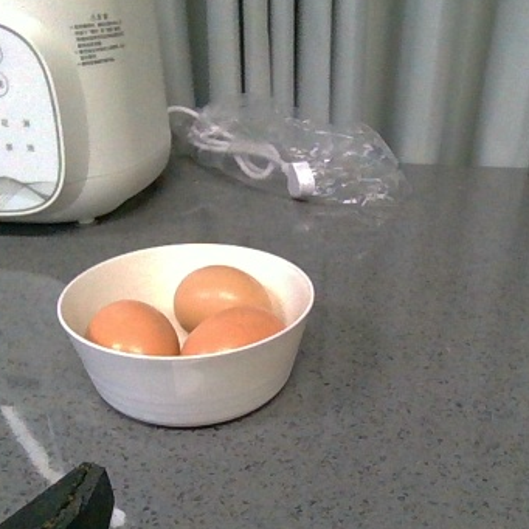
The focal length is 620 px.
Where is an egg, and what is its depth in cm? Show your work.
Location: (135, 328)
Edge pixels: (91, 319), (175, 334)
Apparent size = √((175 − 91)² + (334 − 319)²) = 85 px
Physical size ≈ 4.0 cm
Distance from the camera = focal length × physical size / apparent size = 620 × 4.0 / 85 = 29.2 cm
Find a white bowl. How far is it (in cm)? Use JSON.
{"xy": [203, 390], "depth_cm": 25.8}
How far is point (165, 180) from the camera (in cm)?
61.0
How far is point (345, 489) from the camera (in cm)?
24.9
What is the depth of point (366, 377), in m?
0.32
